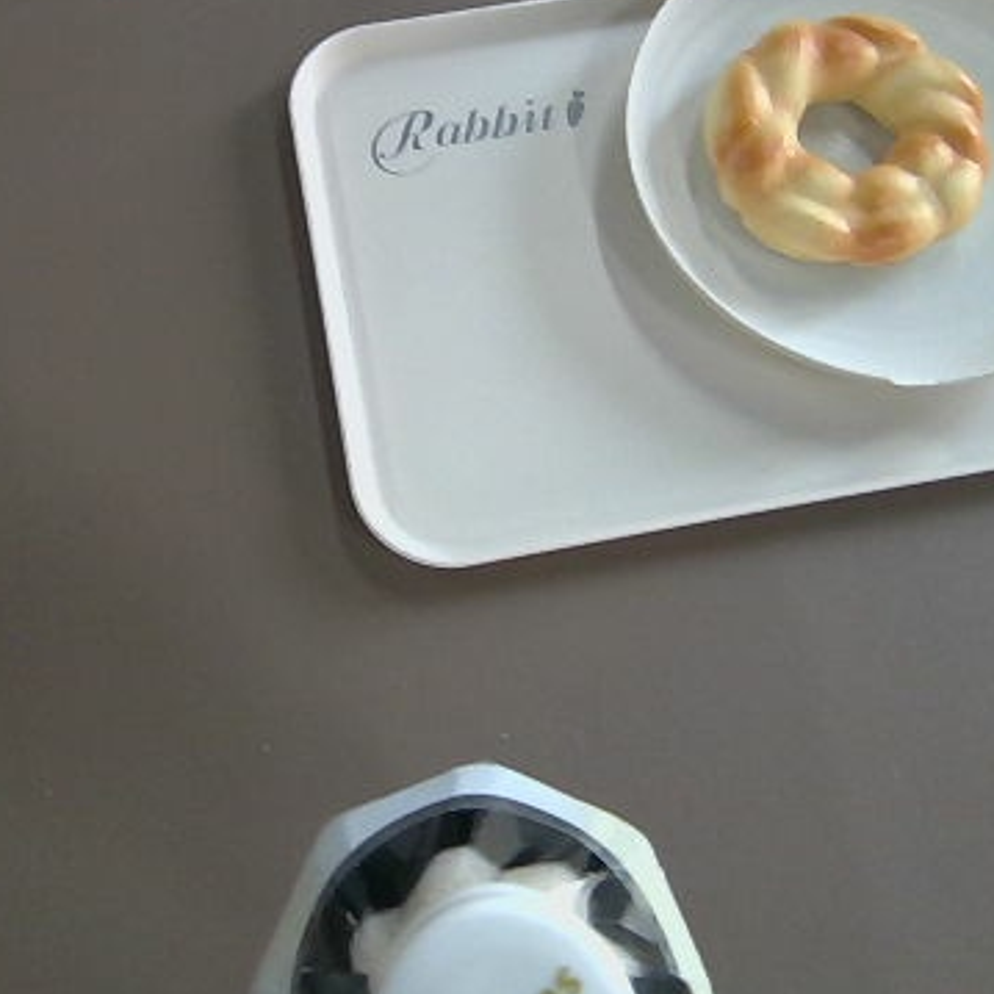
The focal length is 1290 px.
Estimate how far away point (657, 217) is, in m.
0.468
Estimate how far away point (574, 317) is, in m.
0.471
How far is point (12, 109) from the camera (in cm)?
50.4
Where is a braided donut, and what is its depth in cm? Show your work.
Pixel: (804, 206)
Edge pixels: (713, 159), (982, 124)
Size in the image = √((982 − 713)² + (159 − 124)²) = 271 px
True size ≈ 9.6 cm
Distance from the camera = focal length × true size / size in the image = 1290 × 9.6 / 271 = 45.7 cm
